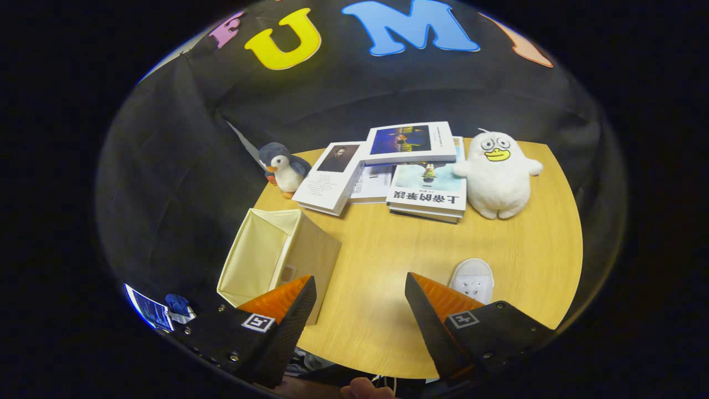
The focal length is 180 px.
Estimate the distance between the camera and the spot at pixel (220,126). Report lengths in centimetres. 74.0cm
The spot at pixel (302,74) closer than the spot at pixel (361,132)? Reply YES or NO. YES
the spot at pixel (385,153) further than 110cm from cam
Reply YES or NO. NO
For this image, determine the depth of the spot at pixel (256,180). Report lengths in centimetres. 104.7cm
What's the camera depth reading for the spot at pixel (294,81)? Report lengths in centimetres. 51.6cm
Say whether the spot at pixel (298,309) is located less than 6cm from the camera that shot this. Reply YES or NO. NO
How distant is the spot at pixel (361,132) from the spot at pixel (294,81)? Report lengths in centimetres. 38.5cm
need distance the spot at pixel (298,309) to the spot at pixel (256,180)
Report lengths in centimetres. 118.0cm
